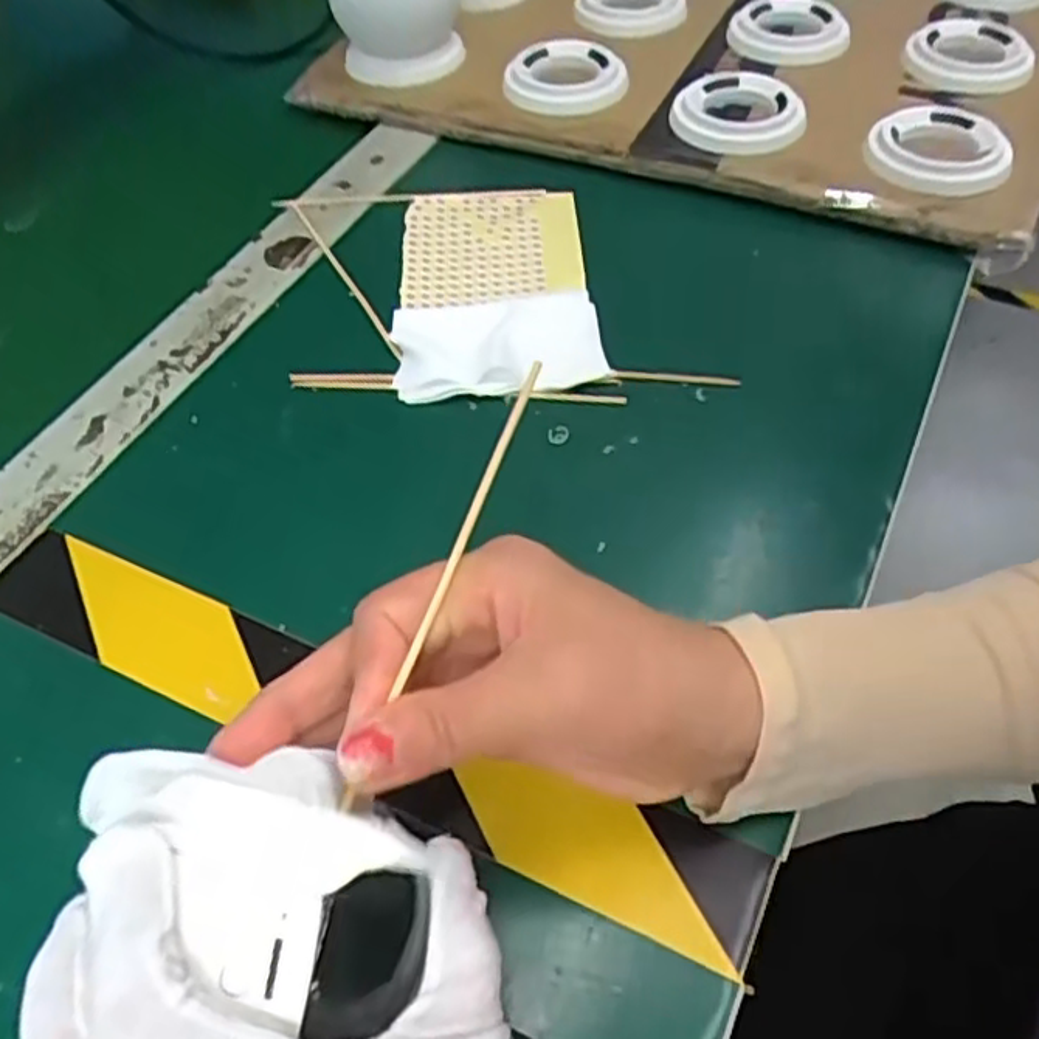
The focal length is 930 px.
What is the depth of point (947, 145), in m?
0.465
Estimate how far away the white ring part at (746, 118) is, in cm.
50.7
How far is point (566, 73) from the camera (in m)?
0.541
